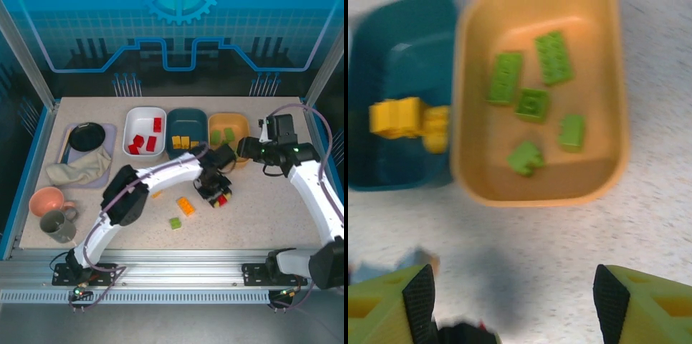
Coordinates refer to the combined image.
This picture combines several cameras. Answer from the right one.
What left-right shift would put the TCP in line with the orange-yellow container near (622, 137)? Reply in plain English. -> Approximately 9.2 centimetres right.
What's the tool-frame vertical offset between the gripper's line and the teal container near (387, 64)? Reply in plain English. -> Should be 3.6 centimetres up.
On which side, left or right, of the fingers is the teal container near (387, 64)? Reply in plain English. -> My answer: left.
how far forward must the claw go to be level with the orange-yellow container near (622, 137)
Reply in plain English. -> Around 15.4 centimetres to go.
